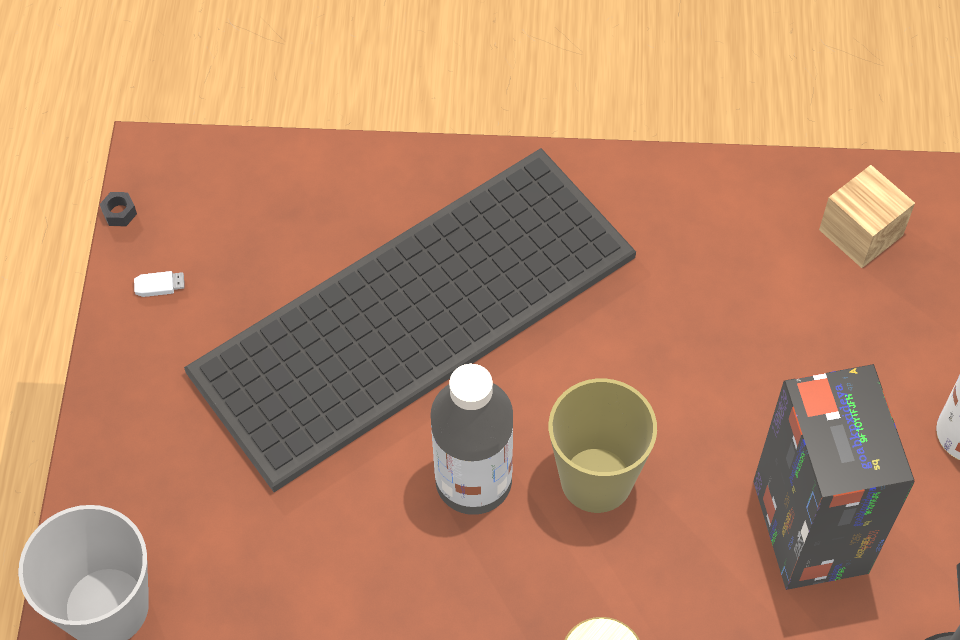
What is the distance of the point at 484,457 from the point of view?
1274 millimetres

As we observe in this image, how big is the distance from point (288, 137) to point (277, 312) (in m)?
0.18

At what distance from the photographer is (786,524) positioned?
128.9 centimetres

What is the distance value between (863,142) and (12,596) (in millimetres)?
1184

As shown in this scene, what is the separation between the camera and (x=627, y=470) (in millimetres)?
1274

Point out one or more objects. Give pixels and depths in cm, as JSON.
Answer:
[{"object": "nut", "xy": [118, 201], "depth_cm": 149.8}, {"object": "keyboard", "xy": [407, 317], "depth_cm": 142.7}]

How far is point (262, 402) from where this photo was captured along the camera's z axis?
4.573 ft

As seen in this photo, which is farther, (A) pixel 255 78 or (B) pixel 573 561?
(A) pixel 255 78

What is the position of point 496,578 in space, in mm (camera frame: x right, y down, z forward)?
(12, 195, 1334)

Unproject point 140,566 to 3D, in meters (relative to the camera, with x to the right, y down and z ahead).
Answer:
(-0.249, 0.180, 1.295)

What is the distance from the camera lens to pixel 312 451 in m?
1.37

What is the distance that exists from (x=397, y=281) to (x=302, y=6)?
1035 mm

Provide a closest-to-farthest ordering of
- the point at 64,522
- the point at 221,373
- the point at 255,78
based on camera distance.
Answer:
1. the point at 64,522
2. the point at 221,373
3. the point at 255,78

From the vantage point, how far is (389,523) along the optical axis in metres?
1.36

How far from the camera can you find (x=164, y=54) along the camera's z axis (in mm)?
2348

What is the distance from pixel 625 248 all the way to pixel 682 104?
87.9 centimetres

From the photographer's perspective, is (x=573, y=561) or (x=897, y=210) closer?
(x=573, y=561)

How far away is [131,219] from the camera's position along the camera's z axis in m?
1.49
